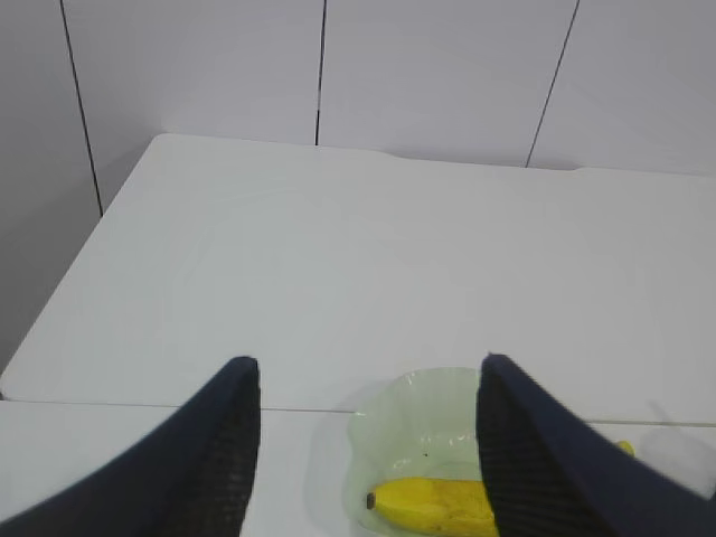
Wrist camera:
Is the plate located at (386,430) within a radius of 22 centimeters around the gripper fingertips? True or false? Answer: false
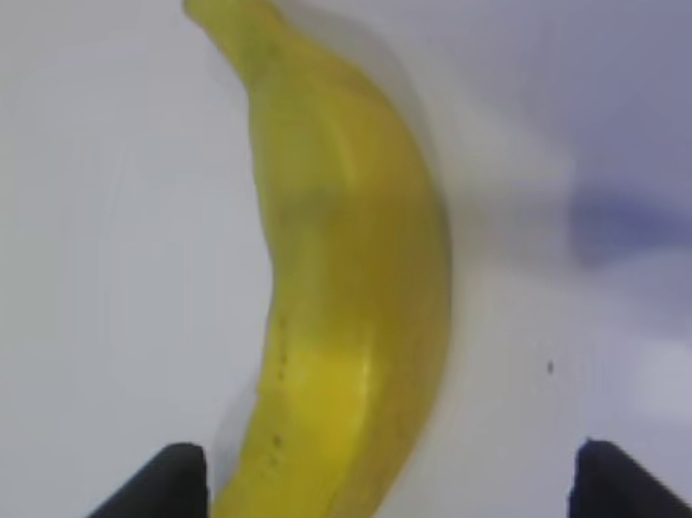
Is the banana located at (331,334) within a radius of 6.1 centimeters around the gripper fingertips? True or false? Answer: true
